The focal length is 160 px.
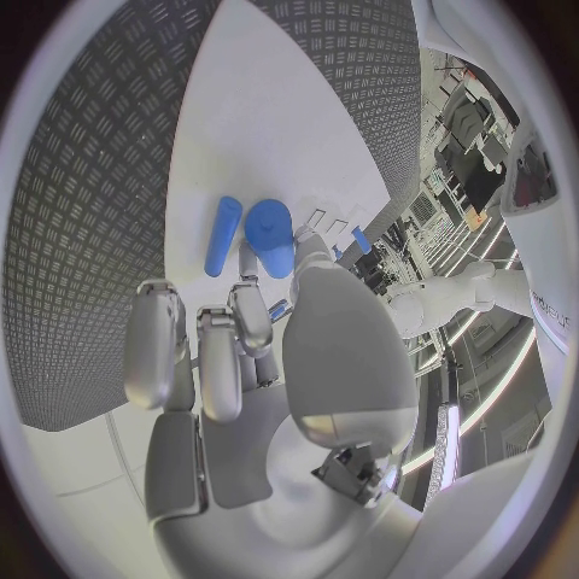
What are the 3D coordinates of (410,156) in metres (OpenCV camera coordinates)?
(0.209, -0.175, 0.184)

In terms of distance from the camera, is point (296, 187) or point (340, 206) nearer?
point (296, 187)

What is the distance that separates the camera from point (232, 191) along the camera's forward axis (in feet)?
0.291

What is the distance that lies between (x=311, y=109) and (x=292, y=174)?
0.129 feet

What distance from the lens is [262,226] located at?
0.108m

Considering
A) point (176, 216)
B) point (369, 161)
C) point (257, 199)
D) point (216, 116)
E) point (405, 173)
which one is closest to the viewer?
point (216, 116)

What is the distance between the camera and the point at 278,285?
26.1 centimetres

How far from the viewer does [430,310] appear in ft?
0.998

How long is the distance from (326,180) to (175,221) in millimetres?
122

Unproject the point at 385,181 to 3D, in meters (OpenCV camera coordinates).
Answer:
(0.162, -0.136, 0.207)

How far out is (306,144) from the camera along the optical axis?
91 mm

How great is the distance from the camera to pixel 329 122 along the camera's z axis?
8.5 cm

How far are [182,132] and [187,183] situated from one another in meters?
0.023

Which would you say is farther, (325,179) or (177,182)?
(325,179)

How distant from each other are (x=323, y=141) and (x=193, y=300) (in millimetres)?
161

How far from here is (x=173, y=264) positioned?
101 millimetres

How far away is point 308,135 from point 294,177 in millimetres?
28

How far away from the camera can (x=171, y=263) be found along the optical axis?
10.0 centimetres

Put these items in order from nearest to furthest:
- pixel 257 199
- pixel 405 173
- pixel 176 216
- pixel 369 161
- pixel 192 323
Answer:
pixel 176 216 → pixel 257 199 → pixel 369 161 → pixel 192 323 → pixel 405 173

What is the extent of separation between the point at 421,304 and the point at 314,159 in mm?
396

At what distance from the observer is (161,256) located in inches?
3.62

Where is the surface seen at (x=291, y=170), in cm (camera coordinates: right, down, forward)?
(0.5, -6.6, 10.2)

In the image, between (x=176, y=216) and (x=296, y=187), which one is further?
(x=296, y=187)
